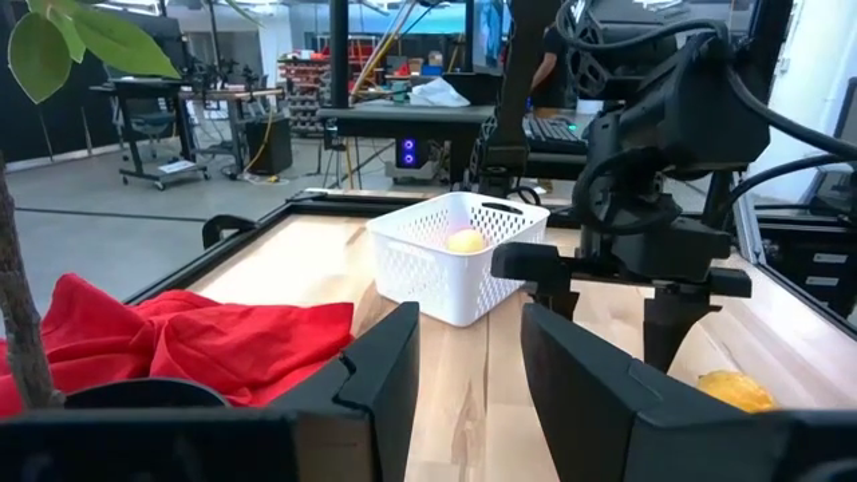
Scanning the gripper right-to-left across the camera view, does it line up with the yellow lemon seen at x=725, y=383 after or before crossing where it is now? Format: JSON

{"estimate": "before"}

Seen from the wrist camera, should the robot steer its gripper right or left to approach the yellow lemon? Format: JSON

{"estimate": "right"}

